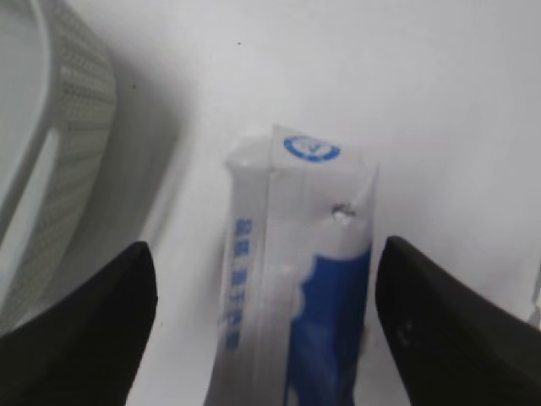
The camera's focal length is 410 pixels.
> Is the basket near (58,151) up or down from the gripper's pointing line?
up
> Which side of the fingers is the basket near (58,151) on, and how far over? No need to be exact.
left: 6 centimeters
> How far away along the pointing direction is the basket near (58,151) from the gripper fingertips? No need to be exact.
2 centimeters
